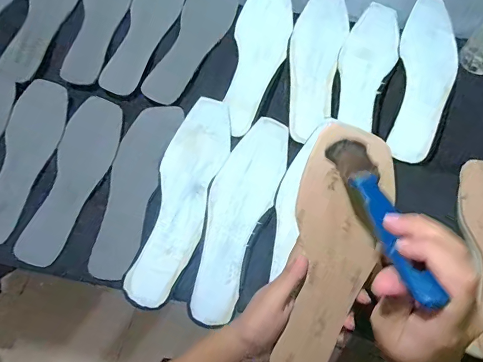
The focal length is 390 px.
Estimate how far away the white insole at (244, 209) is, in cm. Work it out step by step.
Opposite edges: (272, 118), (196, 321)
Actual size across the line of sight ≈ 27.7 cm
Size in the image = √((272 - 196)² + (321 - 118)²) = 217 px
Depth = focal length · actual size / size in the image = 390 · 27.7 / 217 = 49.8 cm
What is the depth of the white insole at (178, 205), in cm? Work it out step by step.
Opposite edges: (215, 100), (144, 307)
Actual size across the line of sight ≈ 28.4 cm
Size in the image = √((215 - 144)² + (307 - 100)²) = 219 px
Depth = focal length · actual size / size in the image = 390 · 28.4 / 219 = 50.6 cm
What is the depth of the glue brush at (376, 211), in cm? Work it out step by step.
Opposite edges: (339, 140), (441, 309)
Actual size across the line of sight ≈ 13.0 cm
Size in the image = √((441 - 339)² + (309 - 140)²) = 197 px
Depth = focal length · actual size / size in the image = 390 · 13.0 / 197 = 25.7 cm
